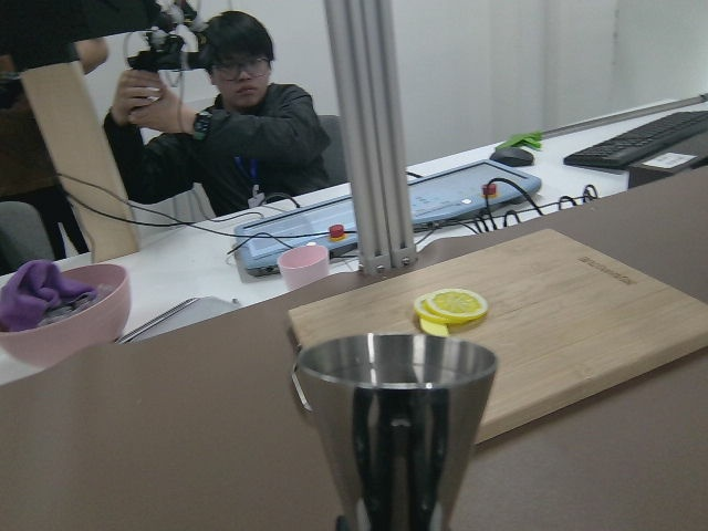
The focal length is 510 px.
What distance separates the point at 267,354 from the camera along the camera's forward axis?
0.512 metres

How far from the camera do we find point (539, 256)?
1.856ft

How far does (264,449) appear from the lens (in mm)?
398

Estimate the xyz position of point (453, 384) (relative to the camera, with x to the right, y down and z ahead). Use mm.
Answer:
(26, 31, 136)

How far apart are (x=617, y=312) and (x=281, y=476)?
1.034 feet

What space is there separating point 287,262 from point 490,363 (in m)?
0.636

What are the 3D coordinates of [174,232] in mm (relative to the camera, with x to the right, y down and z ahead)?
(-425, -84, 1212)

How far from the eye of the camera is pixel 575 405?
0.384m

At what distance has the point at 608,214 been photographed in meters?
0.669

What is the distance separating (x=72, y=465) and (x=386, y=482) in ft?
1.254

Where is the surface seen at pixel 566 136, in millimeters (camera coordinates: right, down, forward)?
(583, -363, 1413)

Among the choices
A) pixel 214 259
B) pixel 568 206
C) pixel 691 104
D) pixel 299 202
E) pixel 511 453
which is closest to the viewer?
pixel 511 453

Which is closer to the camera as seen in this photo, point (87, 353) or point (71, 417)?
point (71, 417)

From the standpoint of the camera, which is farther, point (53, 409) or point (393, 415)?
point (53, 409)

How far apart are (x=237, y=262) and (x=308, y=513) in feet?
2.292

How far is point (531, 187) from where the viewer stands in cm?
102.3

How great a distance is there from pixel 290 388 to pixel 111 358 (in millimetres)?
221

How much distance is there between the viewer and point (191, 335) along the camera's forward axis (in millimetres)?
568

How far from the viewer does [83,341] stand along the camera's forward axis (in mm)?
697

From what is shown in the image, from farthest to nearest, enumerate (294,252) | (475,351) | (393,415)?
(294,252) > (475,351) > (393,415)

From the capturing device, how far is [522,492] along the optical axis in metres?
0.326

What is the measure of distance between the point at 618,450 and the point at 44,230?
4.465 ft

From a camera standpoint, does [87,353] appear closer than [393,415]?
No
